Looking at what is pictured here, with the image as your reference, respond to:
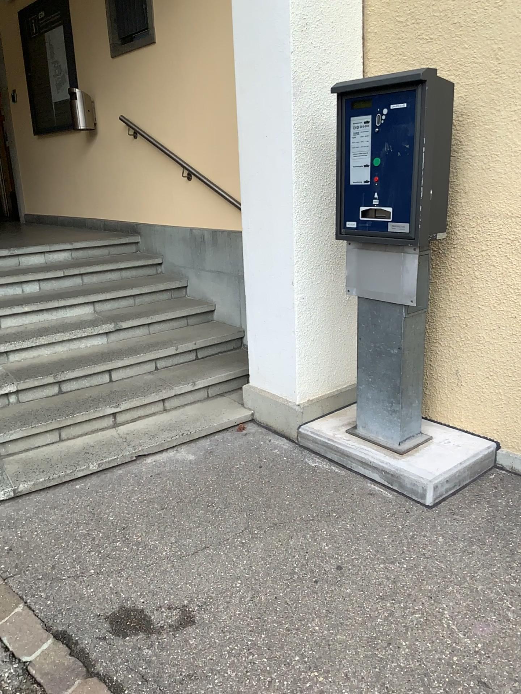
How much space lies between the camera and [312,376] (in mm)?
3090

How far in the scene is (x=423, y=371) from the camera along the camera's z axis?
3.03 metres

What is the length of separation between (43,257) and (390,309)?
9.60 ft

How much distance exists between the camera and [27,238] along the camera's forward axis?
472 cm

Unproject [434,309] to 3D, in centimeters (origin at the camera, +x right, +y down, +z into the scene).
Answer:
(88, -15, 291)

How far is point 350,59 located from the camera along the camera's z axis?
270cm

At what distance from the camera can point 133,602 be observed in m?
2.03

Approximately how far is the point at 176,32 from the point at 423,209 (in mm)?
2553

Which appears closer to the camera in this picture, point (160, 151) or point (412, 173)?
point (412, 173)

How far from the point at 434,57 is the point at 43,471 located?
266 centimetres

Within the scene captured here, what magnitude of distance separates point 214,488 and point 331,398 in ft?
2.73

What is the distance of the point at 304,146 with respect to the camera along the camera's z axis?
2793 mm

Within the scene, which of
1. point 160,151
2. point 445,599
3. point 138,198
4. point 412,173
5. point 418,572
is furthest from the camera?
point 138,198

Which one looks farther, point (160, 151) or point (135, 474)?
point (160, 151)

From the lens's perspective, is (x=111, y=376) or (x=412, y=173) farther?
(x=111, y=376)

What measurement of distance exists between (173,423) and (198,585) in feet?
4.03

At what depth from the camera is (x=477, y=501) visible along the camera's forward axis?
253 cm

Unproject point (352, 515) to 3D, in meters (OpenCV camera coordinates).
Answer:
(0.40, 0.76, 2.48)

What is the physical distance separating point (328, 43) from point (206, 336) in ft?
6.55

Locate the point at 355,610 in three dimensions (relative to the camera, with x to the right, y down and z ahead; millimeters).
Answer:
(327, 922, 1962)

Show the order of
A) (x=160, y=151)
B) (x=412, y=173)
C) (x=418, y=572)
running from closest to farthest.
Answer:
(x=418, y=572), (x=412, y=173), (x=160, y=151)

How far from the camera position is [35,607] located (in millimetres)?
2016

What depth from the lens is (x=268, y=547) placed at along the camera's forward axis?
7.53 feet
